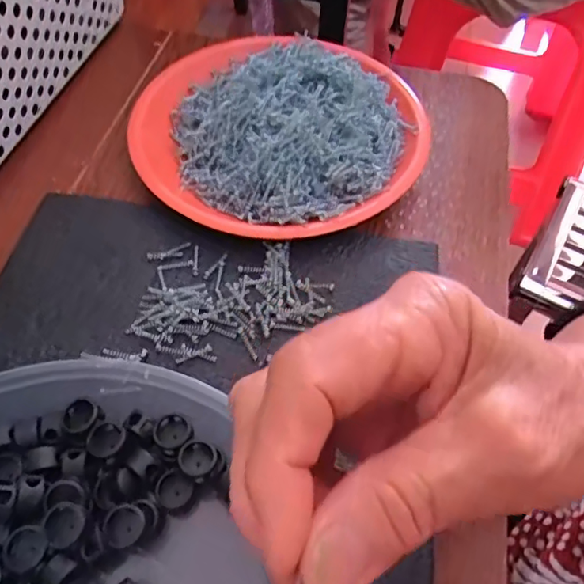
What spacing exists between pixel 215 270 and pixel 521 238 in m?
0.826

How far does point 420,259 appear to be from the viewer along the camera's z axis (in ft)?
1.090

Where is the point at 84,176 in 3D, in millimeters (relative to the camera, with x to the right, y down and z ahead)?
(-143, -80, 373)

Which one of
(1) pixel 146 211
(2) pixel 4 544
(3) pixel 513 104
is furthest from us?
(3) pixel 513 104

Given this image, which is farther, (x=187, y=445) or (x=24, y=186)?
(x=24, y=186)

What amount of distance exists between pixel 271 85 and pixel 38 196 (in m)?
0.171

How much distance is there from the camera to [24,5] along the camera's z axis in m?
0.340

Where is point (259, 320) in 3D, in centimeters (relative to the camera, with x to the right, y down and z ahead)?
(-1.7, 1.6, 29.7)

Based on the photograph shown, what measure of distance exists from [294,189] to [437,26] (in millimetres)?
897

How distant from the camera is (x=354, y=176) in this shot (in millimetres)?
335

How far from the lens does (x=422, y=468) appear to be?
0.442 feet

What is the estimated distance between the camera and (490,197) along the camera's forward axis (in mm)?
368

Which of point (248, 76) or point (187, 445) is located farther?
point (248, 76)

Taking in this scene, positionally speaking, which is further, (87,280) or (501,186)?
(501,186)

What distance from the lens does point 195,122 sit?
1.234 feet

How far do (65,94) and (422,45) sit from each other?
91.2 centimetres

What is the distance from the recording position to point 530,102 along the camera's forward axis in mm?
1186

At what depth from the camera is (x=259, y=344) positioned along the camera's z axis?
0.955 feet

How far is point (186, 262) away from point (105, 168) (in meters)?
0.111

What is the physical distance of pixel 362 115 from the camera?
35.3cm

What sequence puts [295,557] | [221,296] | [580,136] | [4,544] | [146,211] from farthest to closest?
[580,136]
[146,211]
[221,296]
[4,544]
[295,557]

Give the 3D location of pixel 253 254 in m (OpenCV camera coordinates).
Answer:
(-0.023, -0.022, 0.319)

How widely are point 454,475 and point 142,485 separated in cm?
15.4
